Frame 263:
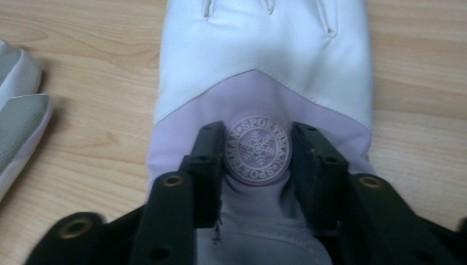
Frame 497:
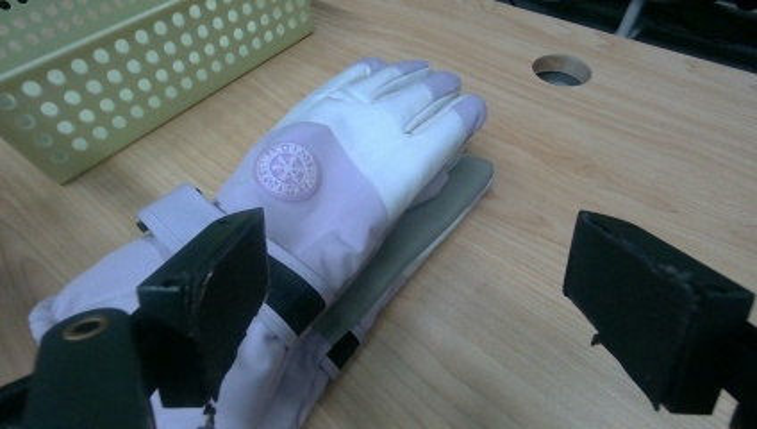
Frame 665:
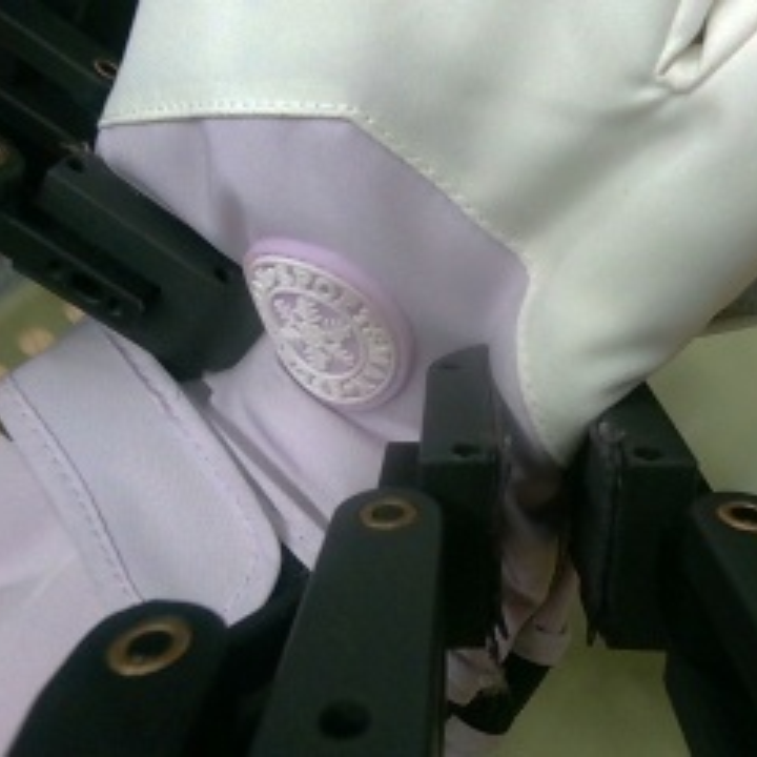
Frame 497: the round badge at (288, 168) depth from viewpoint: 0.18m
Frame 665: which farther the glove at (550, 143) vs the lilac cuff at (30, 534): the lilac cuff
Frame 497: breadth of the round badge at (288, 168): 0.03m
